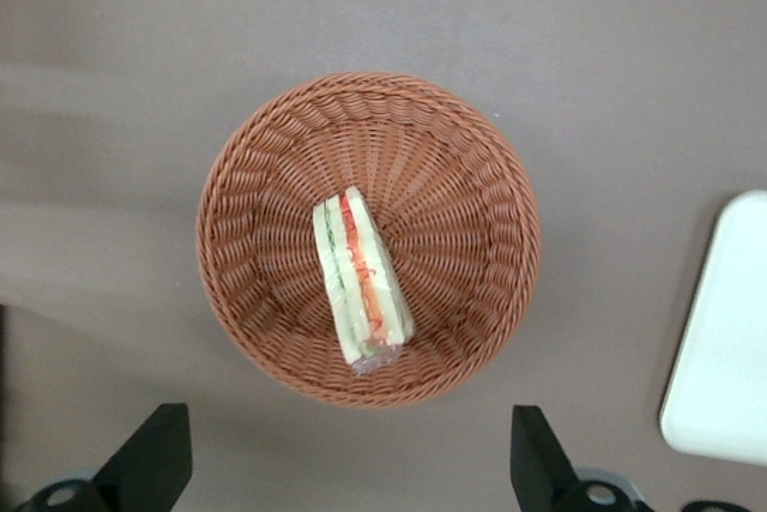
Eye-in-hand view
Based on the image, is the basket @ column 475, row 174 less than 20 cm across?
Options: No | Yes
Answer:
No
On the screen, to get to the tray @ column 766, row 330, which vertical direction does the basket @ column 475, row 174 need to take?
Options: down | up
Answer:
down
In the picture, is the tray @ column 766, row 330 further left or further right than the basket @ column 475, row 174?
Options: right | left
Answer:
right
